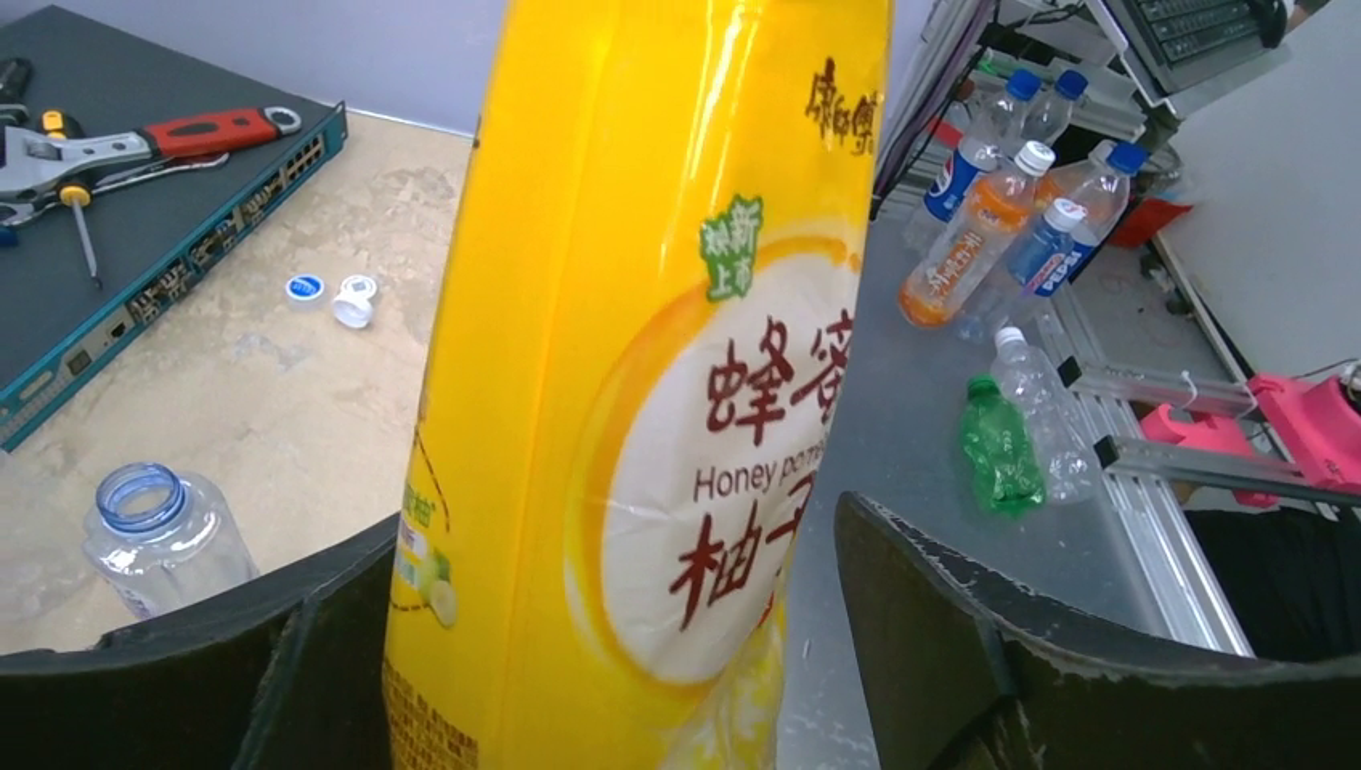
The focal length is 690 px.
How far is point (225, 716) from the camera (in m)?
0.066
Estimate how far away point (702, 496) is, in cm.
6.8
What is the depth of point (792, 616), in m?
0.537
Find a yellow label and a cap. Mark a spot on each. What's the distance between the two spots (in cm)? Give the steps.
Yellow label: pixel (644, 321), depth ≈ 6.1 cm
Cap: pixel (1069, 84), depth ≈ 76.3 cm
Difference across the image ≈ 54.1 cm
Depth difference = 76.3 − 6.1 = 70.2 cm
Straight-line distance = √(difference across the image² + depth difference²) = √(54.1² + 70.2²) = 88.6 cm
